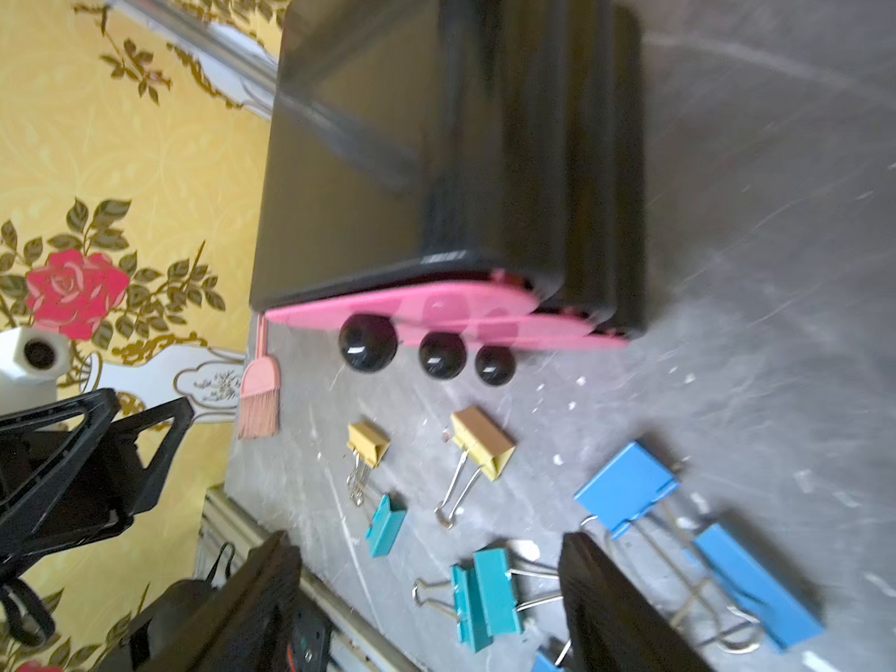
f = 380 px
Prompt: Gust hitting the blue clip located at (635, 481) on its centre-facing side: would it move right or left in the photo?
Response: Right.

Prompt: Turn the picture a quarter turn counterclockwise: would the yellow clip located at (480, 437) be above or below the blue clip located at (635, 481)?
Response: Below.

